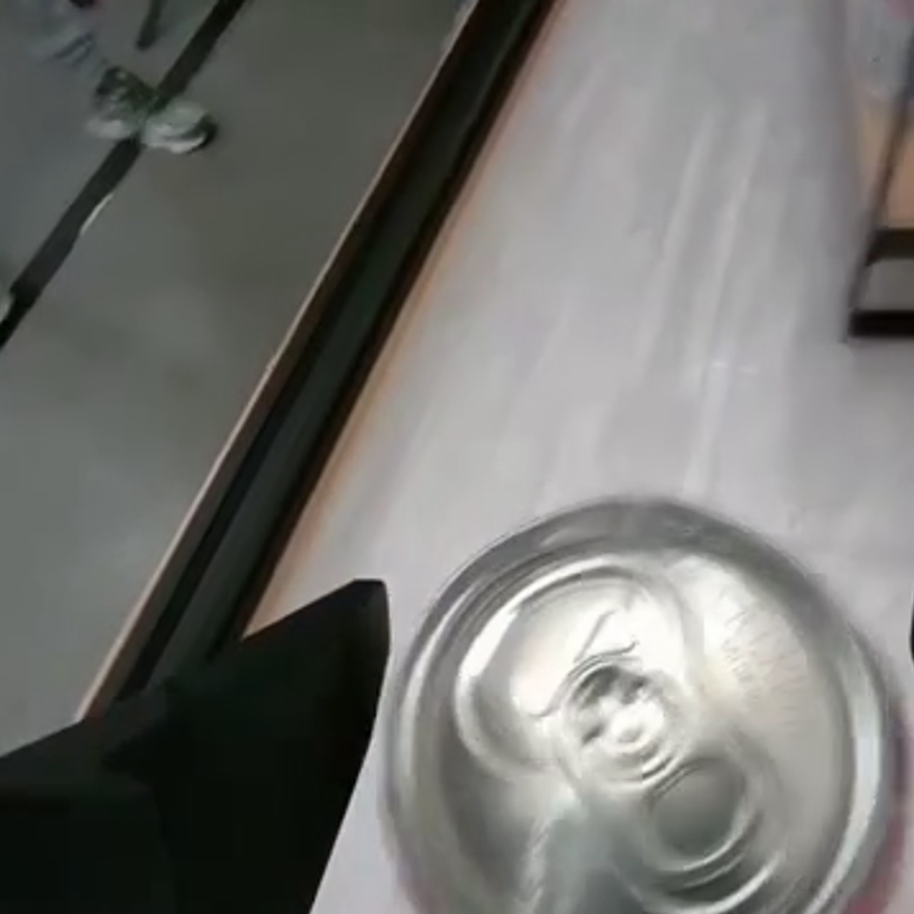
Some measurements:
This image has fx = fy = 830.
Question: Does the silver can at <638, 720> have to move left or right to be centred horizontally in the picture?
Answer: left

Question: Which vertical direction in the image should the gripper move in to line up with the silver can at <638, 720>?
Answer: down

